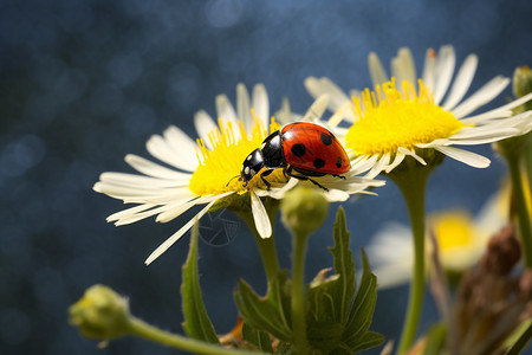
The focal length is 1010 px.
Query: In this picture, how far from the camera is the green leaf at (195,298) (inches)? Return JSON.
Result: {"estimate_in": 2.6}
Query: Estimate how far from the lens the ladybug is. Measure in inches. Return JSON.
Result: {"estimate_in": 3.0}
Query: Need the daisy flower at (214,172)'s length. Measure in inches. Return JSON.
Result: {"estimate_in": 0.9}
